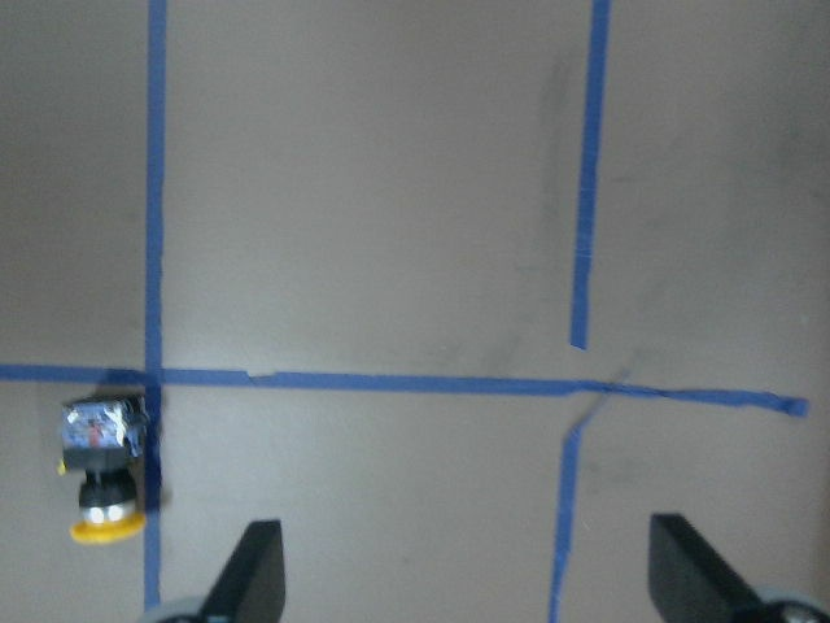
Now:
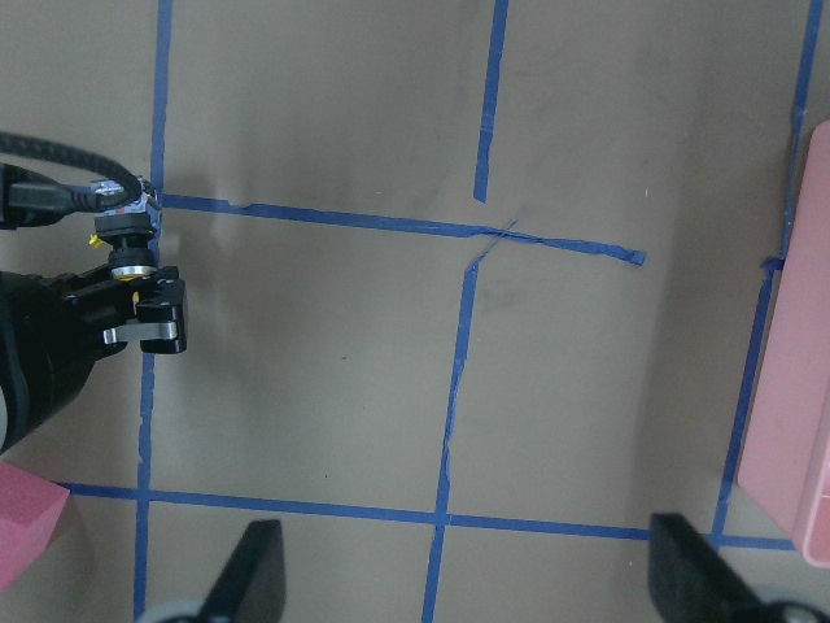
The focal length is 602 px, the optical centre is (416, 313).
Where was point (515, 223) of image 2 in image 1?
[628, 374]
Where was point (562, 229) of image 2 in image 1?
[691, 376]
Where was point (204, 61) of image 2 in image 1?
[204, 194]
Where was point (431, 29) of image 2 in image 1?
[501, 129]
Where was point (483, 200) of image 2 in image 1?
[583, 346]
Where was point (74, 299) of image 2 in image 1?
moved
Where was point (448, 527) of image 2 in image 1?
out of view
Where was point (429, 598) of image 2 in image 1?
out of view
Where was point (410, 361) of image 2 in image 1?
[496, 560]
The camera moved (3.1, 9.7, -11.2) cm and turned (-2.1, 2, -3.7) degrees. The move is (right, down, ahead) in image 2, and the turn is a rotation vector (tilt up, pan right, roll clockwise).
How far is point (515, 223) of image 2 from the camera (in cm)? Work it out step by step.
Match in image 1: (628, 374)
Lens distortion: small
Corrected for the turn = (628, 374) rotated by (2.1, -2, 3.7) degrees = (600, 364)
Disparity in y = 364 - 223 = 141 px
Pixels from centre = 364 - 313 = 51 px
Depth = (focal length × move down - pixels from centre × move ahead) / disparity = (602 × 9.7 - 51 × (-11.2)) / 141 = (5839.4 - (-571.2)) / 141 = 6410.6 / 141 = 45.5 cm
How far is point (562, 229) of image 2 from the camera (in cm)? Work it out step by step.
Match in image 1: (691, 376)
Lens distortion: small
Corrected for the turn = (691, 376) rotated by (2.1, -2, 3.7) degrees = (661, 370)
Disparity in y = 370 - 229 = 141 px
Pixels from centre = 370 - 313 = 57 px
Depth = (focal length × move down - pixels from centre × move ahead) / disparity = (602 × 9.7 - 57 × (-11.2)) / 141 = (5839.4 - (-638.4)) / 141 = 6477.8 / 141 = 45.9 cm
